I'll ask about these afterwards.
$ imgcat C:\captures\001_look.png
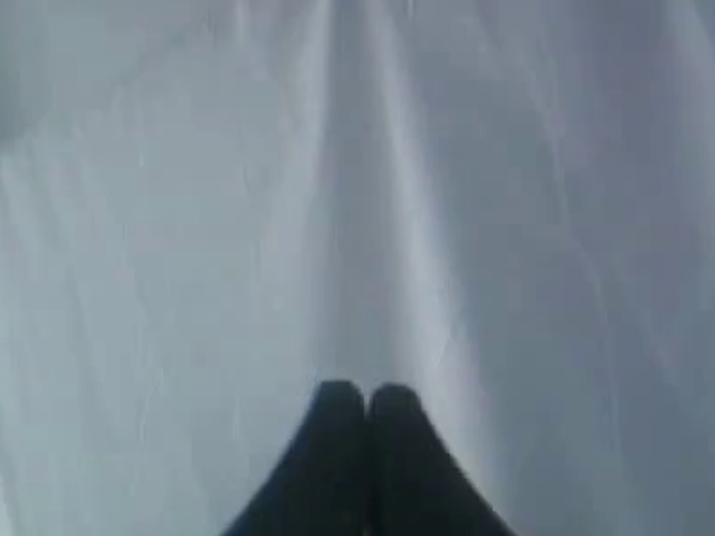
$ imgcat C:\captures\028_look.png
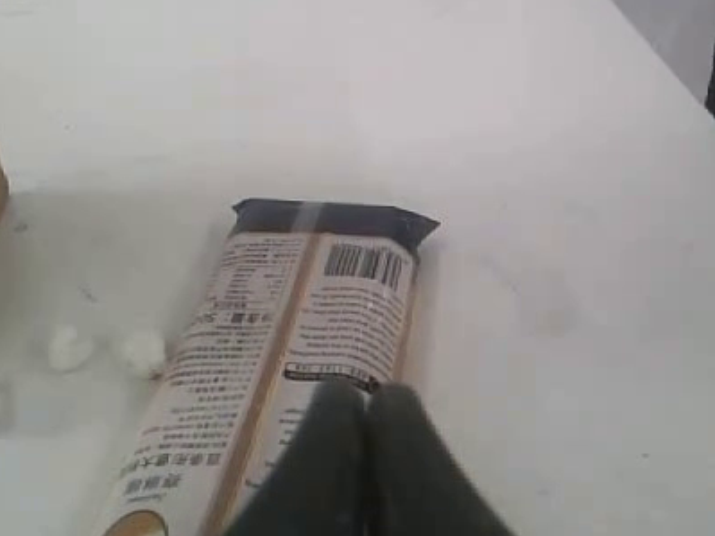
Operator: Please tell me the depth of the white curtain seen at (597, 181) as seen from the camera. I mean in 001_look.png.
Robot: 0.812 m
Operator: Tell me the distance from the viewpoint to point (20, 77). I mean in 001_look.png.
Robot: 1.181 m
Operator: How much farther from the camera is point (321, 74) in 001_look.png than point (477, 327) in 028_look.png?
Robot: 0.578 m
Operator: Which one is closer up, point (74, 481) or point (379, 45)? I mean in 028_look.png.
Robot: point (74, 481)
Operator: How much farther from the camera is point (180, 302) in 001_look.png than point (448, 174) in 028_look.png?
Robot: 0.561 m
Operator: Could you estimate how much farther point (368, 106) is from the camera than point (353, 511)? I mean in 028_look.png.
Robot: 0.454 m
